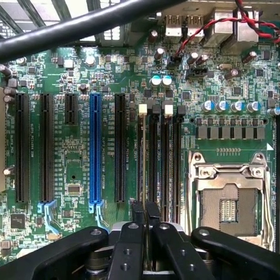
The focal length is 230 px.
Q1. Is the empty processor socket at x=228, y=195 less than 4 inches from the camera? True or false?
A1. false

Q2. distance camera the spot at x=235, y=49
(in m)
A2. I'd estimate 0.198 metres.

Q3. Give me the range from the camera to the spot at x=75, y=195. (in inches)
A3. Somewhere near 7.7 inches.

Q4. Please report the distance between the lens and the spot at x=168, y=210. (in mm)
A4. The camera is 199 millimetres from the spot at x=168, y=210.

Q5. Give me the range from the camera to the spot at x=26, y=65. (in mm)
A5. It's roughly 191 millimetres from the lens.

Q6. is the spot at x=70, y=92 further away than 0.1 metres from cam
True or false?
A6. true

